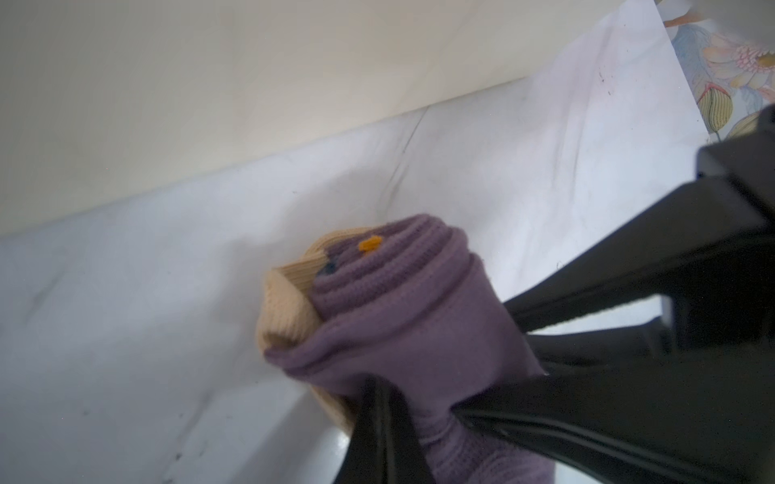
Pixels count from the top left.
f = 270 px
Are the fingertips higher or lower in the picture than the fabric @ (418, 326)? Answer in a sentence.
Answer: The fingertips are lower in the picture.
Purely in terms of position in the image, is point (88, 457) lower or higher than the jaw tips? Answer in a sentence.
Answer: In the image, point (88, 457) appears lower than the jaw tips.
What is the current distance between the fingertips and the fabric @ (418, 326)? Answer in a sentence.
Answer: The fabric @ (418, 326) sits 39mm from the gripper's fingertips.
